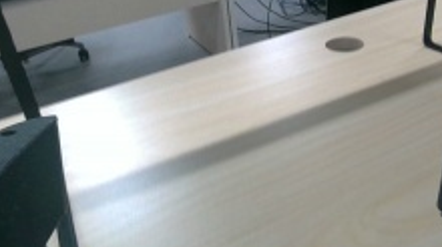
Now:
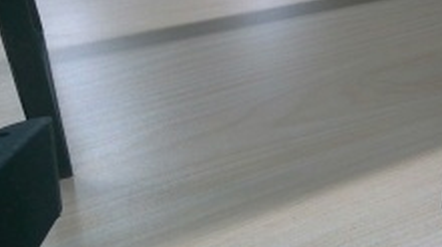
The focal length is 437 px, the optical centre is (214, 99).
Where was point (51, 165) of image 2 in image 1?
on the gripper
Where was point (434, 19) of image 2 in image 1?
[432, 125]
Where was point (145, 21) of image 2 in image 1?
[156, 148]
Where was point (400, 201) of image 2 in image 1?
out of view
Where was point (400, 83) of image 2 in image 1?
[401, 219]
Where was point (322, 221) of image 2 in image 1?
out of view
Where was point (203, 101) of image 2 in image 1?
out of view
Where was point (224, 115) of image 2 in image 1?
out of view
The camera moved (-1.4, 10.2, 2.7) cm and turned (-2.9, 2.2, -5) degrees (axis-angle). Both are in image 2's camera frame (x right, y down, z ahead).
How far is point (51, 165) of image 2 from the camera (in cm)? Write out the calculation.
Match in image 1: it moves with the camera, so can't triangulate
Depth ~ 9.1 cm
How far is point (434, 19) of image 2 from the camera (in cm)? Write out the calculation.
Match in image 1: (432, 125)
Lens distortion: small
Corrected for the turn = (432, 125) rotated by (2.9, -2.2, 5) degrees = (409, 120)
Disparity in y = 120 - 19 = 101 px
Pixels from centre = 120 - 99 = 21 px
Depth = (focal length * move down - pixels from centre * move ahead) / disparity = (437 * 10.2 - 21 * 2.7) / 101 = (4457.4 - 56.7) / 101 = 4400.7 / 101 = 43.6 cm
